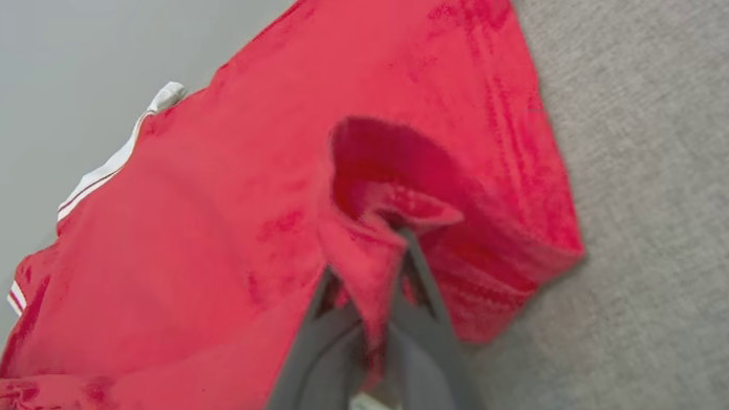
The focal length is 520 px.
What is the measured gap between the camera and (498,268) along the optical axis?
13.5 centimetres

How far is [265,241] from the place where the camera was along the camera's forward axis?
0.689ft

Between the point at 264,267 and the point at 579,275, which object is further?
the point at 264,267

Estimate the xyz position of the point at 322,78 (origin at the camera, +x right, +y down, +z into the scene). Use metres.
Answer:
(-0.020, -0.060, 0.244)

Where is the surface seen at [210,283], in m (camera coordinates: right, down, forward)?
(-0.068, 0.035, 0.229)

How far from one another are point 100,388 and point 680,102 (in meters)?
0.26

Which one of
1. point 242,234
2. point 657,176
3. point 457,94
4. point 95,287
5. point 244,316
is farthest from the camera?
point 95,287

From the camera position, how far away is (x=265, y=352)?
0.559ft

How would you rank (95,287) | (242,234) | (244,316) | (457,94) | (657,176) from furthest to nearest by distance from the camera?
(95,287)
(242,234)
(244,316)
(457,94)
(657,176)

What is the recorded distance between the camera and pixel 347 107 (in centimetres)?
21.8

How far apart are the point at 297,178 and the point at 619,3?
0.13 metres

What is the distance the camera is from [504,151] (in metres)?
0.15

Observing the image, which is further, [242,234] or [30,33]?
[30,33]

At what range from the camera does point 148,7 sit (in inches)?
25.87

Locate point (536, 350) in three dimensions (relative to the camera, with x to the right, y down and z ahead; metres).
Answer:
(0.044, 0.038, 0.130)

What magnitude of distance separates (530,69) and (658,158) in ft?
0.17

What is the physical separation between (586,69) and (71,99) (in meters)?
0.78

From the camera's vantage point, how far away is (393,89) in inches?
7.98

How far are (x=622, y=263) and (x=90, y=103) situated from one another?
803 mm

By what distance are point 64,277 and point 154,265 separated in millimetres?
133

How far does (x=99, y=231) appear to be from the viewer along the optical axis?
14.06 inches

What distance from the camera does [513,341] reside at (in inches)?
5.32

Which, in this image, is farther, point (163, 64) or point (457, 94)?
point (163, 64)
